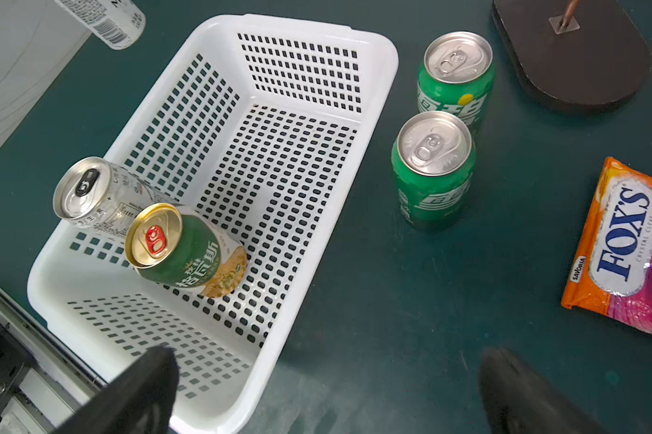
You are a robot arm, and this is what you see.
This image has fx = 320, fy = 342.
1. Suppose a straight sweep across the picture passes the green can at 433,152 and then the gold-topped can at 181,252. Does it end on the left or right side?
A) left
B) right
A
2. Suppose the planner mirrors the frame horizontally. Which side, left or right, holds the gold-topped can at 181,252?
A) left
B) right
B
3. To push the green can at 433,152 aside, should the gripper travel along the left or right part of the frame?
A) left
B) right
B
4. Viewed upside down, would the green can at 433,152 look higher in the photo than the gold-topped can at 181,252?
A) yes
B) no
B
